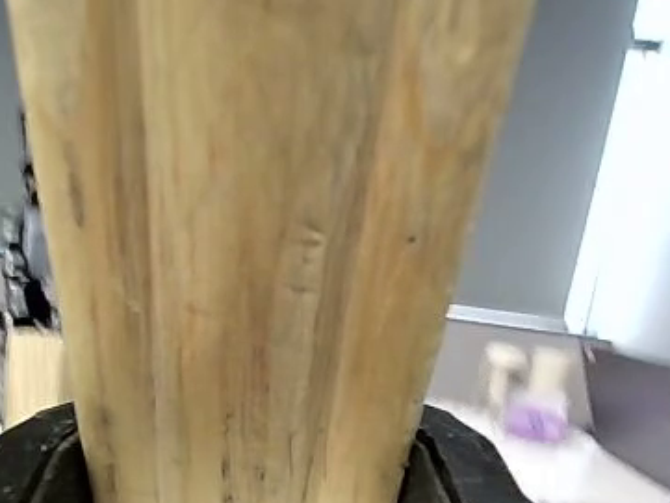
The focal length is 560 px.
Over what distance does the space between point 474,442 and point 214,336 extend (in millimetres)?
37

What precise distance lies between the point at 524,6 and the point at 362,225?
22 millimetres

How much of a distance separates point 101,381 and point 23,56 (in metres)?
0.033

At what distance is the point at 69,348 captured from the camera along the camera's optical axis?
60 mm

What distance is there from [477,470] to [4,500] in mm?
55

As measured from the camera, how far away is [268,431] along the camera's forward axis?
0.209 ft

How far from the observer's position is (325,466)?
0.066 meters

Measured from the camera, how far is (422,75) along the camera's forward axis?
0.183 ft

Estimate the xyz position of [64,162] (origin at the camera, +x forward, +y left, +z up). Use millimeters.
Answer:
(54, 26, 9)

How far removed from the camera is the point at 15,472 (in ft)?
0.193

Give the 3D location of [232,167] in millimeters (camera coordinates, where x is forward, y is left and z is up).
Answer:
(55, 10, 8)

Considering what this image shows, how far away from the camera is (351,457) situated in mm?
66

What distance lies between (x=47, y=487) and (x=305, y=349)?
34 mm

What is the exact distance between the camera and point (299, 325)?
6.0 cm

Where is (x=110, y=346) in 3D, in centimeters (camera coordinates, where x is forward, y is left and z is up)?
(5.9, 2.5, -1.0)

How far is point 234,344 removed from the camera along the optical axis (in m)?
0.060

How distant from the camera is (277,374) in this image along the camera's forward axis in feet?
0.201
